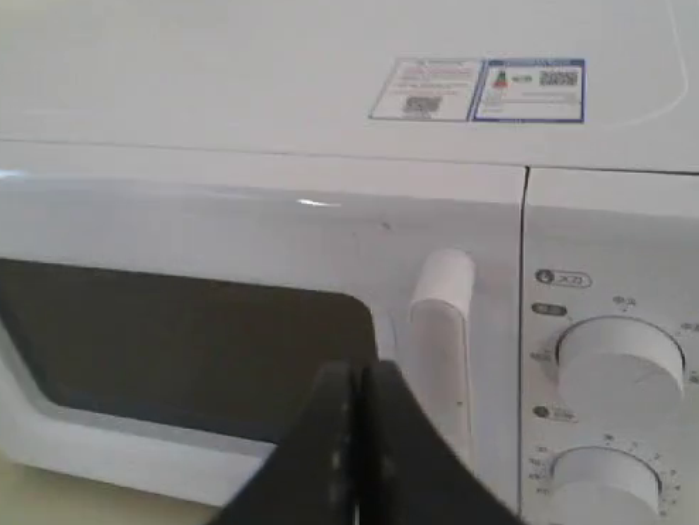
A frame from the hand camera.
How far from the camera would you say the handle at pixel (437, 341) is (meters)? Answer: approximately 0.256 m
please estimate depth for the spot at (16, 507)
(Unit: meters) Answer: approximately 0.488 m
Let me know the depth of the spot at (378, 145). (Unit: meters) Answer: approximately 0.298 m
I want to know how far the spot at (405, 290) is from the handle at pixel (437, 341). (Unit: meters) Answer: approximately 0.038 m
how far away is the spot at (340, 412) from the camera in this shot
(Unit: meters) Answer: approximately 0.097 m
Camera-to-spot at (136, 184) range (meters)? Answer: approximately 0.306 m
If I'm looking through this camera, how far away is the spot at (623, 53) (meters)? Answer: approximately 0.335 m
